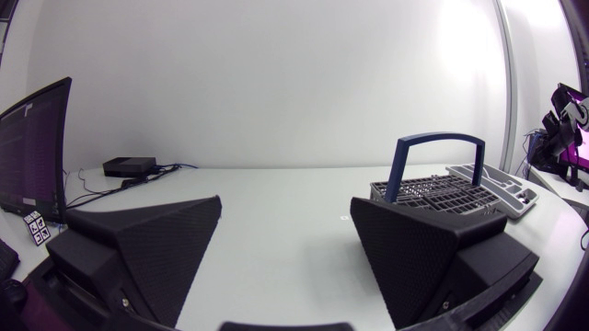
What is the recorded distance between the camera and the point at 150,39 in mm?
668

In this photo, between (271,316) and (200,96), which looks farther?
(200,96)

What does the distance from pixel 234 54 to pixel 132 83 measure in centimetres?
49.4

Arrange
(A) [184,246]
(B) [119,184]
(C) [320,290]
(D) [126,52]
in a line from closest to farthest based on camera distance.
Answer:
(A) [184,246] < (C) [320,290] < (B) [119,184] < (D) [126,52]

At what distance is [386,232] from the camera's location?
76 mm

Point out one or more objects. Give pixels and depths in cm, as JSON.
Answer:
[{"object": "basket", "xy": [440, 188], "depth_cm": 27.8}]

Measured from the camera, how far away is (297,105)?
0.76 metres

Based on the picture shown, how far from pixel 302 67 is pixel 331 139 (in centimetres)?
29.7

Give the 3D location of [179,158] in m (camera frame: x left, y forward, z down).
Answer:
(0.446, 0.799, 0.037)

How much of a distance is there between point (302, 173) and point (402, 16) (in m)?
0.82

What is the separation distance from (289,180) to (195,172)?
367 millimetres

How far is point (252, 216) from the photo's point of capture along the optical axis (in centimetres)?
45.5

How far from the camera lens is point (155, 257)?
0.05 metres

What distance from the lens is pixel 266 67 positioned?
72.5 centimetres

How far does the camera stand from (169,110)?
29.49 inches

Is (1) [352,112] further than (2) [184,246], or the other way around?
(1) [352,112]

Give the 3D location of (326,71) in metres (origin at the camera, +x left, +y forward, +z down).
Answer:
(-0.152, 0.734, -0.295)

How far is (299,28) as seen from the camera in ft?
2.27
